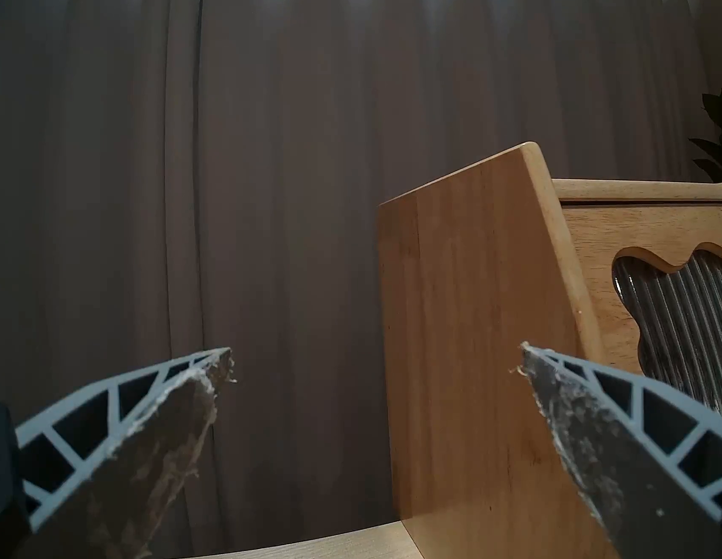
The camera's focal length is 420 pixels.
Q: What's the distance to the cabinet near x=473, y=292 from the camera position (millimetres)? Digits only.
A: 286
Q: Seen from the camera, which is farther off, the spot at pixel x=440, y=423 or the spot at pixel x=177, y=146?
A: spot at pixel x=177, y=146
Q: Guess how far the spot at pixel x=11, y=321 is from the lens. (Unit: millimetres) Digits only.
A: 842
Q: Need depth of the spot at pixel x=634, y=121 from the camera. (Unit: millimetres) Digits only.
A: 1247
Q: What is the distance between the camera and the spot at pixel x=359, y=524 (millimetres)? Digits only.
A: 1007
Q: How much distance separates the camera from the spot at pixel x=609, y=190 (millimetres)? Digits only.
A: 243
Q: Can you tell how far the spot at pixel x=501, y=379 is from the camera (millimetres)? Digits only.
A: 258
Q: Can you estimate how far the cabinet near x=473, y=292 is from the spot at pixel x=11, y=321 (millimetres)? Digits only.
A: 1026
